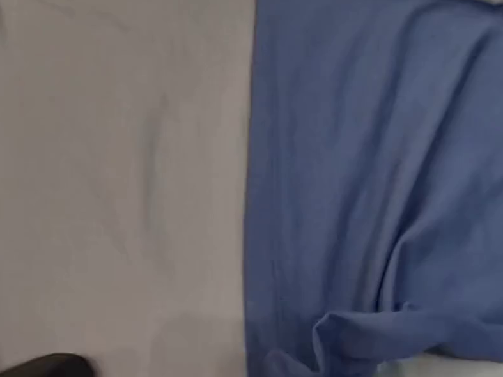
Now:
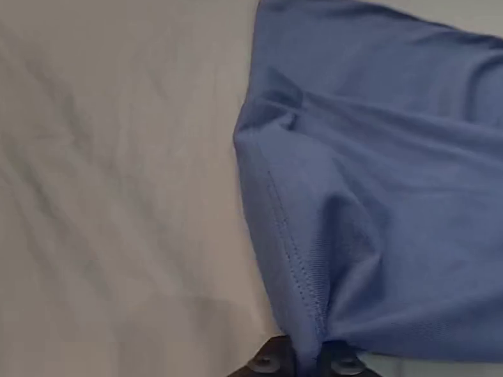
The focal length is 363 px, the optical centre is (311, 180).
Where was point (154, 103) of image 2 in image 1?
[200, 35]
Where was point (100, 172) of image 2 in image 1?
[173, 68]
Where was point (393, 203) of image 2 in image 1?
[356, 79]
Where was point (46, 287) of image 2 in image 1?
[145, 121]
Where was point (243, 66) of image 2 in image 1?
[255, 14]
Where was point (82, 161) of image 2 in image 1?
[159, 64]
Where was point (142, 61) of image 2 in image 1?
[186, 14]
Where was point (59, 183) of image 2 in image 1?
[146, 75]
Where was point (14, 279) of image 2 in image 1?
[122, 120]
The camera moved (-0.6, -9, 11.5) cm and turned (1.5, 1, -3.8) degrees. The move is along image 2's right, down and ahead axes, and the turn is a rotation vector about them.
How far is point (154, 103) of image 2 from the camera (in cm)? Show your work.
In image 1: (200, 35)
Lens distortion: too large to triangulate
Depth by eye ~ 20.8 cm
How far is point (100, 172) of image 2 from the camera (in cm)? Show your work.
In image 1: (173, 68)
Lens distortion: too large to triangulate
Depth by eye ~ 16.8 cm
